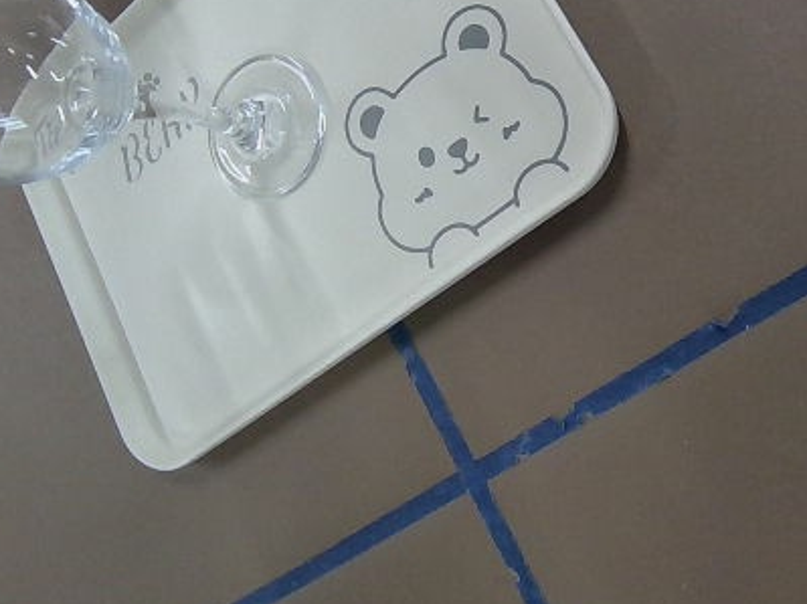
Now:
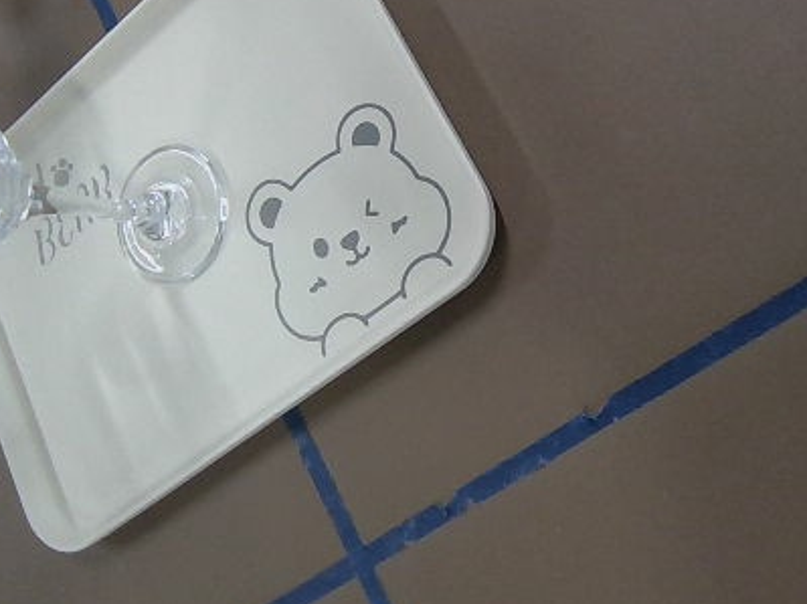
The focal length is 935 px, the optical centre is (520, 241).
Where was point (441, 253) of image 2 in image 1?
[558, 159]
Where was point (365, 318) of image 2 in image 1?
[474, 228]
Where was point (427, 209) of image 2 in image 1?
[542, 113]
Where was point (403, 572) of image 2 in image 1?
[517, 487]
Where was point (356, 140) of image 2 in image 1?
[464, 43]
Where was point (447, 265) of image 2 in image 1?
[564, 171]
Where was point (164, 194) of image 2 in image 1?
[259, 105]
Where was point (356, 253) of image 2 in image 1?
[465, 161]
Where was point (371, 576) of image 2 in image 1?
[483, 491]
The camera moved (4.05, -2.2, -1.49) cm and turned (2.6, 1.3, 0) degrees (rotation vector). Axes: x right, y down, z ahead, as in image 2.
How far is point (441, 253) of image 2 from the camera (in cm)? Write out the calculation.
Match in image 1: (558, 159)
Lens distortion: small
Without the rotation = (558, 159) rotated by (-2.6, -1.3, 0) degrees = (537, 202)
Parallax in x = 537 - 441 = 96 px
Pixels from centre = 537 - 520 = 17 px
Depth = (focal length * move right - pixels from centre * move ahead) / parallax = (935 * 4.05 - 17 * (-1.49)) / 96 = (3786.75 - (-25.33)) / 96 = 3812.08 / 96 = 39.7 cm
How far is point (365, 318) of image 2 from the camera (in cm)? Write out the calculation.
Match in image 1: (474, 228)
Lens distortion: small
Without the rotation = (474, 228) rotated by (-2.6, -1.3, 0) degrees = (453, 270)
Parallax in x = 453 - 365 = 88 px
Pixels from centre = 453 - 520 = -67 px
Depth = (focal length * move right - pixels from centre * move ahead) / parallax = (935 * 4.05 - (-67) * (-1.49)) / 88 = (3786.75 - 99.83) / 88 = 3686.92 / 88 = 41.9 cm
